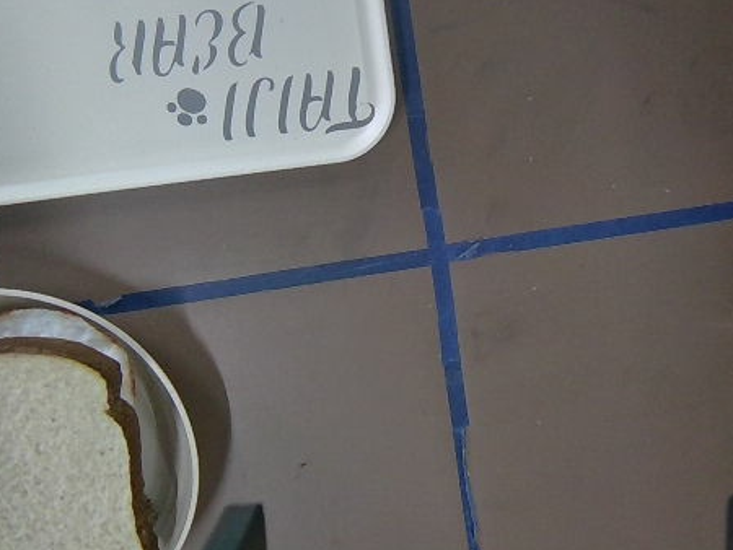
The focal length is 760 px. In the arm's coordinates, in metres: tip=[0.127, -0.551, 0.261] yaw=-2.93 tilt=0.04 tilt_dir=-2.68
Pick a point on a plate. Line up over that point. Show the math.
Plate: at (179, 454)
Where the gripper would land: (437, 301)
Error right in the picture ~ -0.144 m
Error up in the picture ~ -0.082 m
Picture right, in the arm's axes = (cos(yaw), sin(yaw)) = (cos(-2.93), sin(-2.93)) = (-0.978, -0.210)
Picture up, in the arm's axes = (-sin(yaw), cos(yaw)) = (0.210, -0.978)
Move = error right * picture right + error up * picture up = -0.144 * (-0.978, -0.210) + (-0.082) * (0.210, -0.978) = (0.124, 0.110) m
Target = tip + move = (0.127, -0.551) + (0.124, 0.110) = (0.251, -0.441) m
Length of the move = sqrt(0.124**2 + 0.110**2) = 0.166 m
Lined up already (within 0.02 m)? 0.166 >= 0.02, so no
